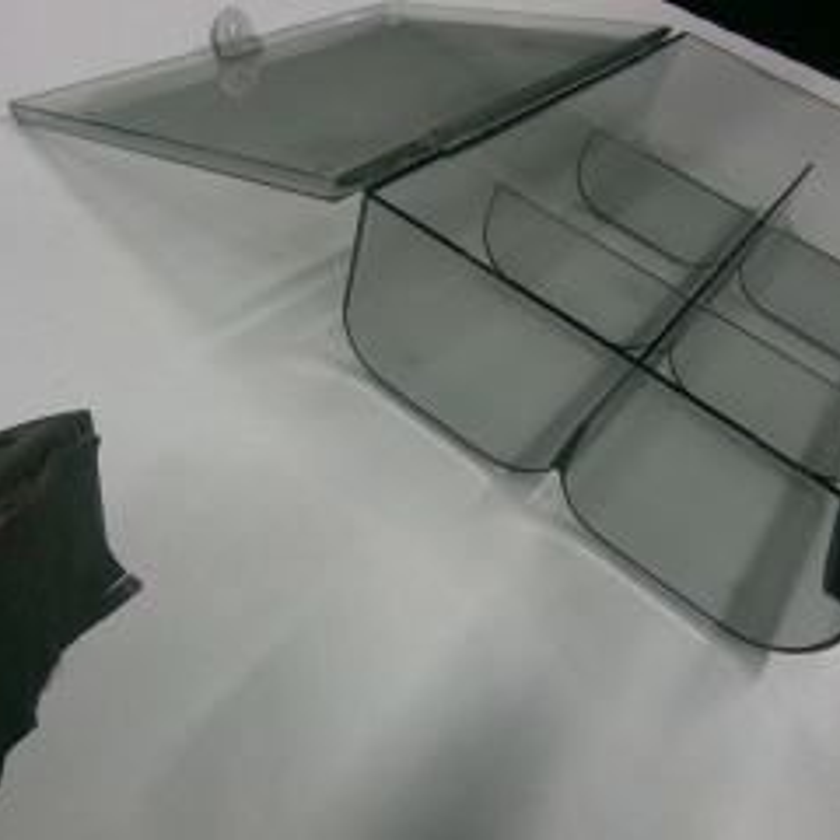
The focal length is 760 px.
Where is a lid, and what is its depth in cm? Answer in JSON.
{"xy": [309, 110], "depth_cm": 26.0}
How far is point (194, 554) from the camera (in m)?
0.14
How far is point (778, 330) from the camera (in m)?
0.23
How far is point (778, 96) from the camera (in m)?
0.26
